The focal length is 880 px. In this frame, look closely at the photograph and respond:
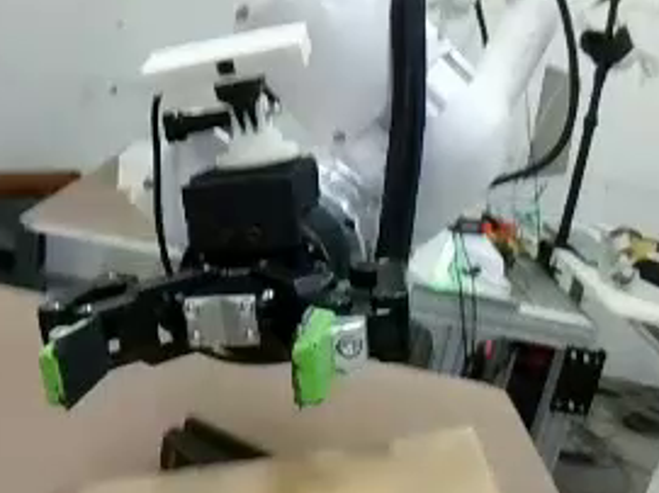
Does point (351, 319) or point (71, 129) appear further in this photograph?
point (71, 129)

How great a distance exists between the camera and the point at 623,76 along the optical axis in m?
3.215

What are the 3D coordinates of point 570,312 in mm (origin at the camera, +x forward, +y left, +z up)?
(1819, -512, -129)

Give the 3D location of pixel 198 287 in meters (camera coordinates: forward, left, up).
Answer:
(0.374, 0.056, -0.017)

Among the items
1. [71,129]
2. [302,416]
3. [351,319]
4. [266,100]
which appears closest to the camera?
[351,319]

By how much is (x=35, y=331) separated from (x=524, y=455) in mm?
426

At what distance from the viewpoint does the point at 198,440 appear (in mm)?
549

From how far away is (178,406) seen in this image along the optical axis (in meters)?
0.648

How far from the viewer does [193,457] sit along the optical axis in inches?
20.99

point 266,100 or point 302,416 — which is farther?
point 302,416

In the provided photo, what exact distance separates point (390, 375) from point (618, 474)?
237.6 cm

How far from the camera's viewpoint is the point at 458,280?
1.748 metres

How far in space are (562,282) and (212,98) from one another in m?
1.735

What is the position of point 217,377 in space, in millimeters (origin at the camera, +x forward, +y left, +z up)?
(717, 92, -108)

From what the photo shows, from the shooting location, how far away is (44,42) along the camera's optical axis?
9.901ft

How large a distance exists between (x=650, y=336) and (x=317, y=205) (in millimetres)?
1781

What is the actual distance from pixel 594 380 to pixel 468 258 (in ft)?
1.183

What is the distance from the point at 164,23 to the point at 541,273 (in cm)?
169.2

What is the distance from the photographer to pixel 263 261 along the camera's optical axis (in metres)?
0.392

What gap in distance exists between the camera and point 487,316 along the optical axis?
5.648 ft

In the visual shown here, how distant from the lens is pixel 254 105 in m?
0.412

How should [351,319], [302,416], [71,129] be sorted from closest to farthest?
1. [351,319]
2. [302,416]
3. [71,129]
